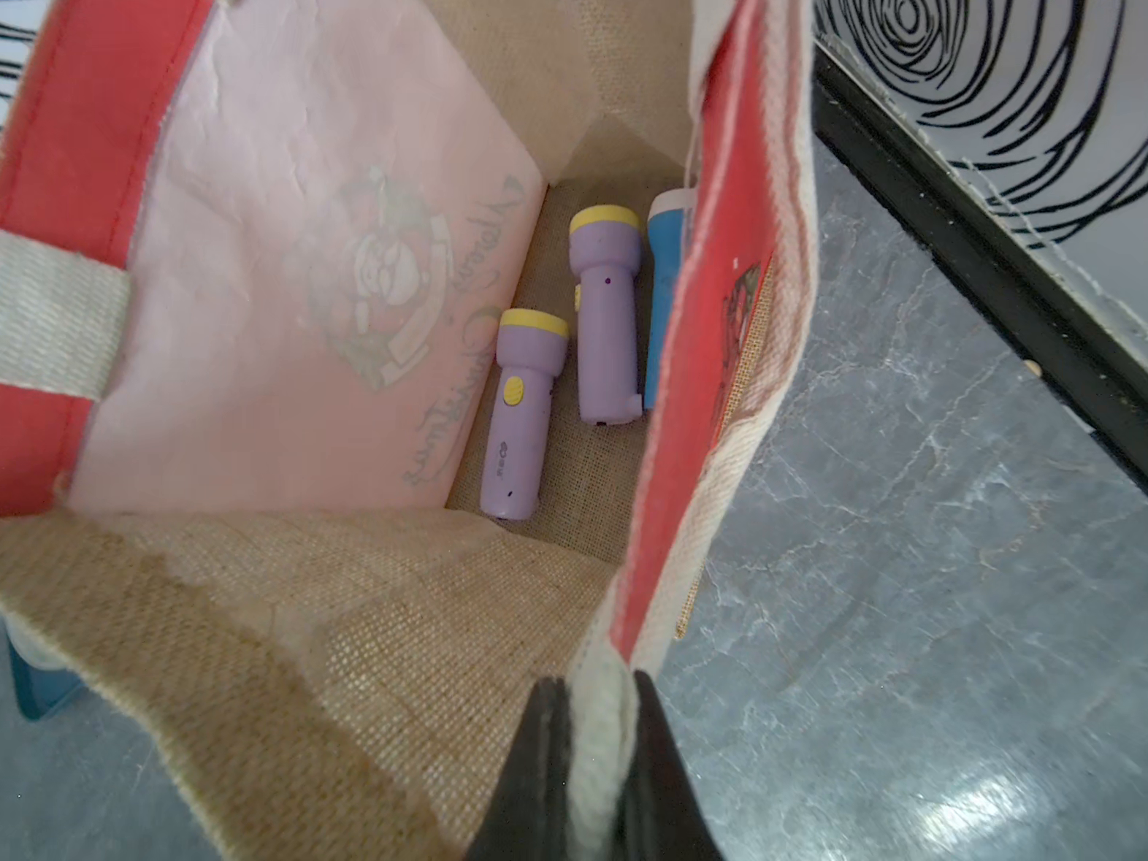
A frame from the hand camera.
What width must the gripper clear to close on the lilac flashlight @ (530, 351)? About 33 millimetres.
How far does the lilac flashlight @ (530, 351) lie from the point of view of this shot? About 293 millimetres.
